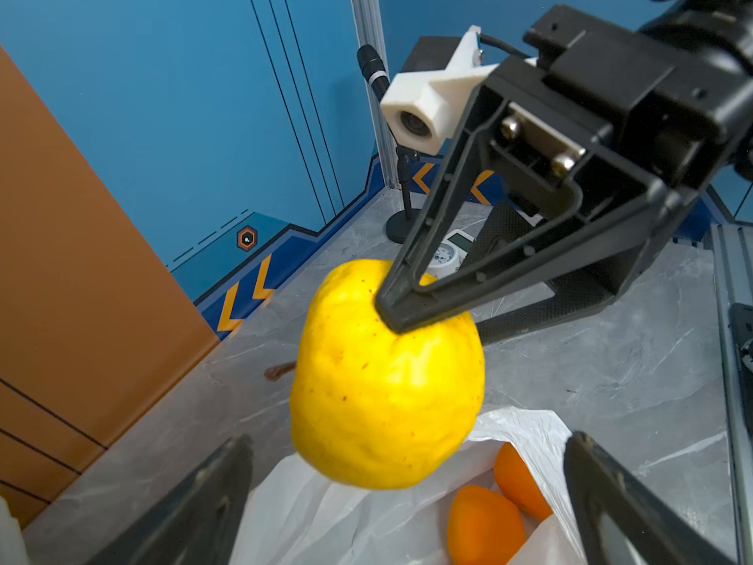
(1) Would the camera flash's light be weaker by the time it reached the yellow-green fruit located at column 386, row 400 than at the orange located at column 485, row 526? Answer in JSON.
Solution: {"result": "no"}
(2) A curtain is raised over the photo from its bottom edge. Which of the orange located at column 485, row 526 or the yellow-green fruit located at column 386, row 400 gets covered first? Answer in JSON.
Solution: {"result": "the orange"}
